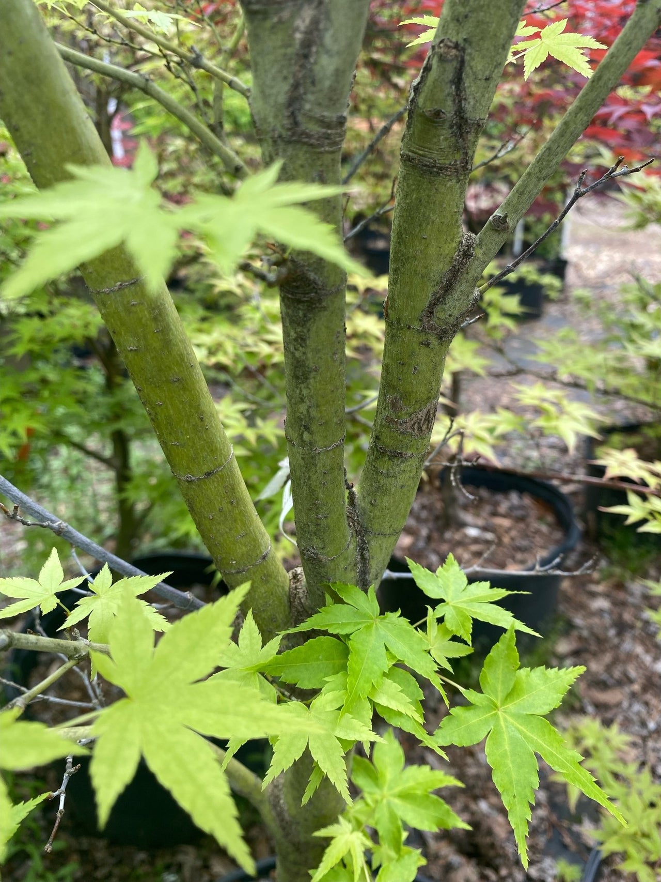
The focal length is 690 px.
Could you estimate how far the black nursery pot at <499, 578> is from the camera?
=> 1136 mm
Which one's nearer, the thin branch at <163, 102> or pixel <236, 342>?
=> The thin branch at <163, 102>
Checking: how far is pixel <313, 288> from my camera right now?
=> 381 mm
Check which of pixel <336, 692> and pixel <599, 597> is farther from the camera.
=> Pixel <599, 597>
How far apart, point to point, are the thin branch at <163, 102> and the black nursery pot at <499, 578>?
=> 865 mm
